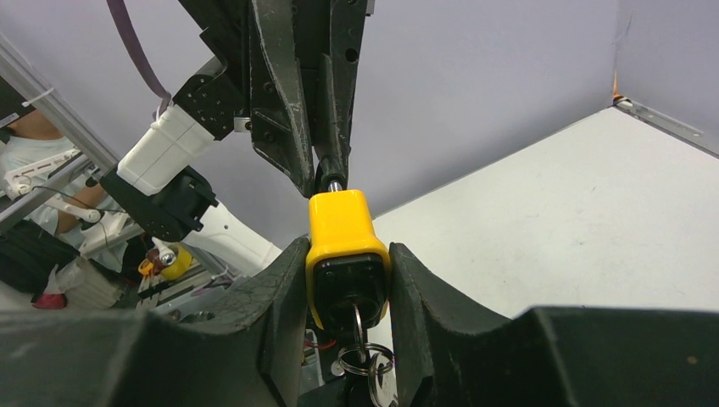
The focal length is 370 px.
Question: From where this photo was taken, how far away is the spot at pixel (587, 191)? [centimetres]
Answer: 69.6 cm.

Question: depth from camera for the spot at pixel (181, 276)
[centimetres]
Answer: 100.9 cm.

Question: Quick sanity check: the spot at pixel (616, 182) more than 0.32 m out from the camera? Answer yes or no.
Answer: Yes.

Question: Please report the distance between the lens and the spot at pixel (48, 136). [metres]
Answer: 1.287 m.

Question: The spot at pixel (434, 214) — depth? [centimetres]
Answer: 80.9 cm.

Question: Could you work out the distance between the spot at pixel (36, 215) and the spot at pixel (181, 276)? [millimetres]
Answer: 668 mm.

